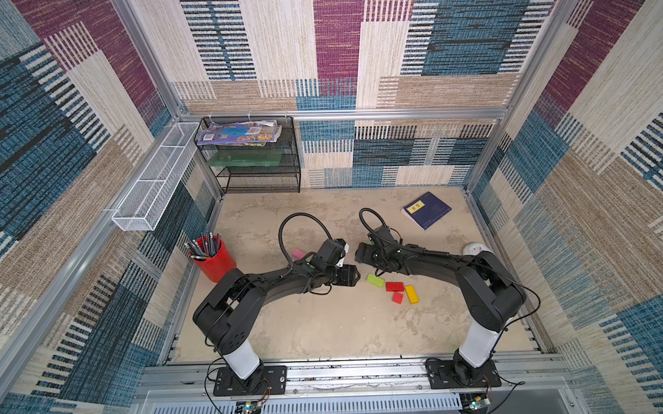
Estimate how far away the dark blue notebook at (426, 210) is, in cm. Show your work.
Actual span ≈ 13.2 cm
Opposite edges: (417, 198), (436, 221)
Apparent span = √((436 − 417)² + (221 − 198)²) = 30 px
Focal length ≈ 260 px
Depth = focal length × actual span ÷ apparent span = 260 × 13.2 ÷ 30 = 114.4 cm
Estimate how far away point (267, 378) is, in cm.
74.9
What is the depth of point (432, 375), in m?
0.750
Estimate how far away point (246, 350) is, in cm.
57.7
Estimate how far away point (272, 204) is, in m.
1.186
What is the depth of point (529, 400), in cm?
72.2
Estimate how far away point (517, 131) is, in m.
0.947
